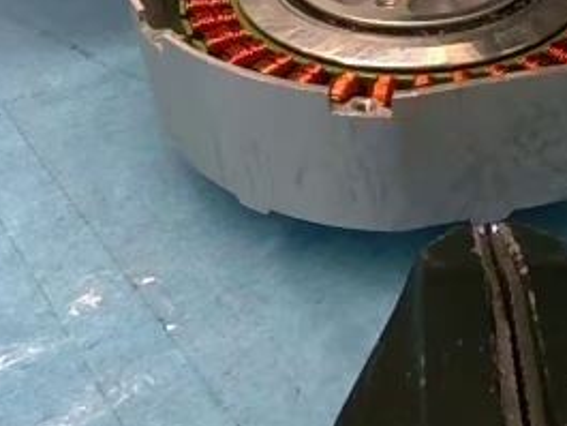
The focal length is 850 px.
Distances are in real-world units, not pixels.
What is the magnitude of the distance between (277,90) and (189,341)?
0.039m

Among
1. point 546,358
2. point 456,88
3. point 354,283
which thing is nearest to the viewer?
point 546,358

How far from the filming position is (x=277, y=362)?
126 mm

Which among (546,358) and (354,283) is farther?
(354,283)

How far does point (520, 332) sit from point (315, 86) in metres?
0.055

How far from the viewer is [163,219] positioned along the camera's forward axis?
0.486 feet

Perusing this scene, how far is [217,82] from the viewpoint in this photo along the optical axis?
0.402 feet

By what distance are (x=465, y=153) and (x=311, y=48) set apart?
0.029 meters

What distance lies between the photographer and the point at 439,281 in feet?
0.264

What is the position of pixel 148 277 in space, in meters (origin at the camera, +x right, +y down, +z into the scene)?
(-0.021, 0.010, 0.139)

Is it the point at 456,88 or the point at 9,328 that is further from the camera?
the point at 9,328

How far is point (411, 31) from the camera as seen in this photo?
0.129 meters

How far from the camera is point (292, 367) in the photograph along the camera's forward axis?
4.91 inches

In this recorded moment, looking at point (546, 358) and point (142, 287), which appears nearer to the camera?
point (546, 358)

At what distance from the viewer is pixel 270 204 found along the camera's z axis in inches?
5.15

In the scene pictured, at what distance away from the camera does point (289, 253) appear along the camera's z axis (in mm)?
140

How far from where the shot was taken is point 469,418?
0.065 meters

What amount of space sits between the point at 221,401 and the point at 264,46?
52mm

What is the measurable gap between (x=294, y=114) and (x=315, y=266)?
2.9cm

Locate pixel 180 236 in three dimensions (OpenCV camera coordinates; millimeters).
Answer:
(-16, 4, 145)

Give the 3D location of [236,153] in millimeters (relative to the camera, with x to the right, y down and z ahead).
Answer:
(-7, -9, 127)

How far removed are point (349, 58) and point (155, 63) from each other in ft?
0.097

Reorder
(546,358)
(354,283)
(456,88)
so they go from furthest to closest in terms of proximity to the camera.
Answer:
1. (354,283)
2. (456,88)
3. (546,358)
